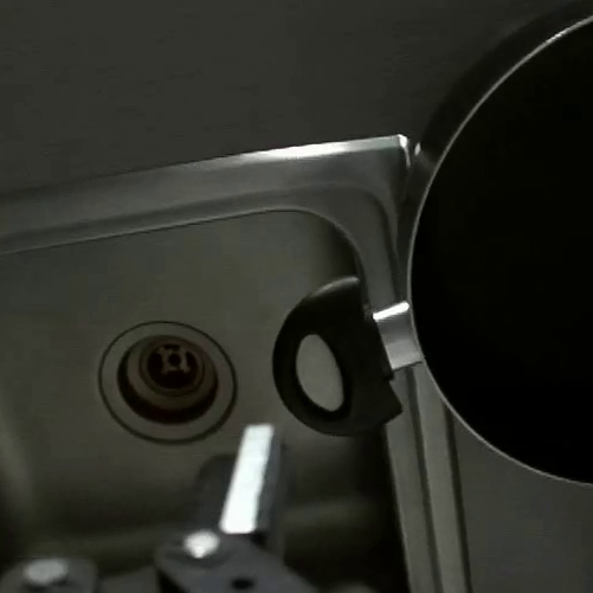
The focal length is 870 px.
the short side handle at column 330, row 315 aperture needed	6 cm.
